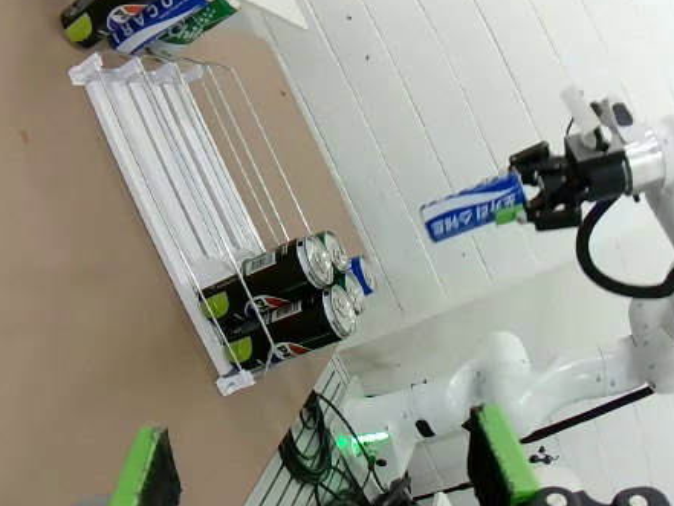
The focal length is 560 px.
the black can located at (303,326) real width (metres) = 0.053
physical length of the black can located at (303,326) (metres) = 0.140
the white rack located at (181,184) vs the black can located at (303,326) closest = black can
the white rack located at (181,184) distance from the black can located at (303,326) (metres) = 0.227
